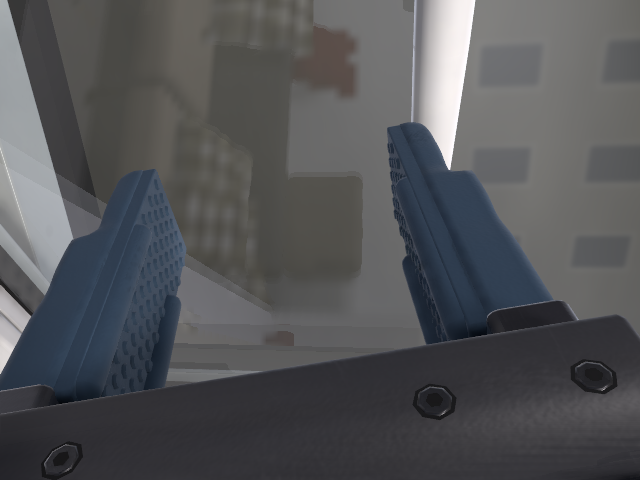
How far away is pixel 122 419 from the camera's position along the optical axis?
66 millimetres

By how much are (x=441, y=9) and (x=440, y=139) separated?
4.9 centimetres

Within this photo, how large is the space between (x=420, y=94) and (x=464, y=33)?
0.97 inches

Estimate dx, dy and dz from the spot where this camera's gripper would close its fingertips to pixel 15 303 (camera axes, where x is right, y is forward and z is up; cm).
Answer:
(-25.4, 32.0, -6.9)

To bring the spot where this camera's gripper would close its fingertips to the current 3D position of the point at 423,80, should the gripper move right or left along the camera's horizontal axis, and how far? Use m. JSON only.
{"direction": "right", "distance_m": 0.044}

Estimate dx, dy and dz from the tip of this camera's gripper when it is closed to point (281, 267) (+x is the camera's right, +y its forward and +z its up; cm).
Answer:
(-16.6, 233.6, -14.0)

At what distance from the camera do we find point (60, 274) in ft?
0.363

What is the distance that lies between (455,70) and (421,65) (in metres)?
0.011

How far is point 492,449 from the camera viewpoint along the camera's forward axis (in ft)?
0.181

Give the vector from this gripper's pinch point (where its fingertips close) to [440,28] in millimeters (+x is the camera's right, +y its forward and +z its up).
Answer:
(46, 4, 47)

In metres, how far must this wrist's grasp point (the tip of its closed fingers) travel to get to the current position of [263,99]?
2.092

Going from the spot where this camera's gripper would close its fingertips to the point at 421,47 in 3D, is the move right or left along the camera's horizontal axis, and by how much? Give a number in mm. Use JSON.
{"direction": "right", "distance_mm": 42}

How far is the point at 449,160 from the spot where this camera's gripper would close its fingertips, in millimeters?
79

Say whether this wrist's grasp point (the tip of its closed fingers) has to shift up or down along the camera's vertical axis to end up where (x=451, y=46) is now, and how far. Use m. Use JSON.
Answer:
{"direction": "up", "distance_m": 0.043}

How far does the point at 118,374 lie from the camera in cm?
10.1

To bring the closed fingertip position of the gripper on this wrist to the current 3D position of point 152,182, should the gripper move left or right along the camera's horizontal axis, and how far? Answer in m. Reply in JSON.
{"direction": "left", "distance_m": 0.032}

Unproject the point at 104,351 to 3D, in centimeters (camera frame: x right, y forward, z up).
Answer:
(-3.7, 9.3, -1.9)

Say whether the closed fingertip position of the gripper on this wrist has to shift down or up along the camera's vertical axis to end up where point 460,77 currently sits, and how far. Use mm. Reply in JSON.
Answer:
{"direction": "up", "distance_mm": 38}

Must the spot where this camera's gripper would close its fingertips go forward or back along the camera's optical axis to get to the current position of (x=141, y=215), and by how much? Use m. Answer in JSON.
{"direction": "back", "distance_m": 0.024}

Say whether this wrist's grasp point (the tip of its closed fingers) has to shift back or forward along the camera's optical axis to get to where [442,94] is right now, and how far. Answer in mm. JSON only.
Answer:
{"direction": "forward", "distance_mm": 21}
